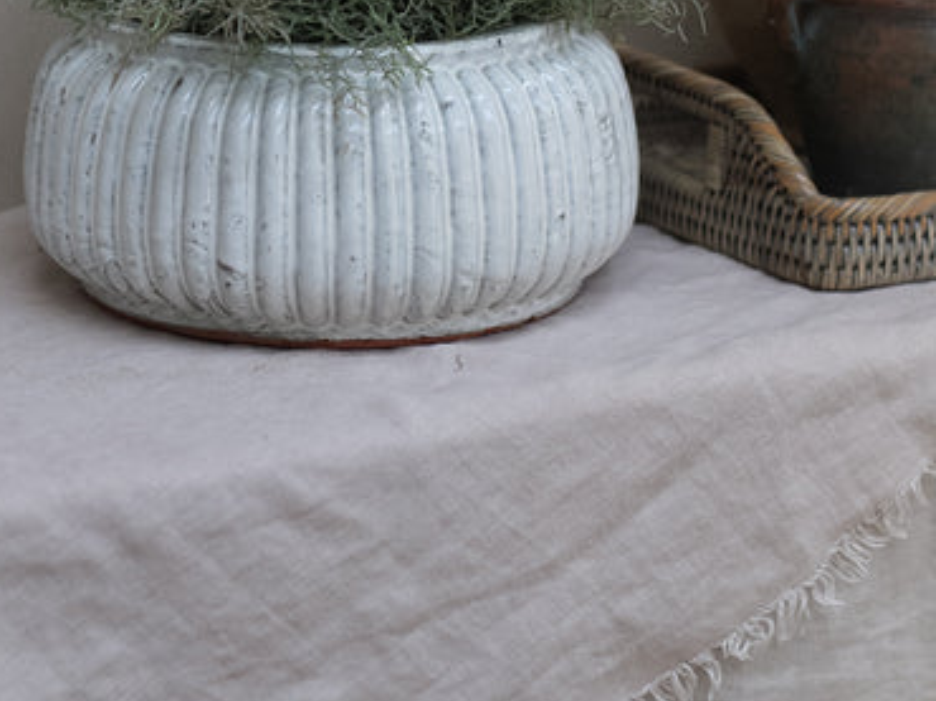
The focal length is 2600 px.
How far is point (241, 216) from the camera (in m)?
1.183
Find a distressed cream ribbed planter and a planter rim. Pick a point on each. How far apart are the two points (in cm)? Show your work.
Distressed cream ribbed planter: at (330, 183), depth ≈ 118.0 cm
Planter rim: at (345, 51), depth ≈ 118.4 cm
Offset across the image ≈ 6.0 cm
Depth offset = 118.4 − 118.0 = 0.4 cm
Distance = √(offset across the image² + depth offset²) = √(6.0² + 0.4²) = 6.0 cm
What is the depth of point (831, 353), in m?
1.229
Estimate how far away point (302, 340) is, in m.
1.223
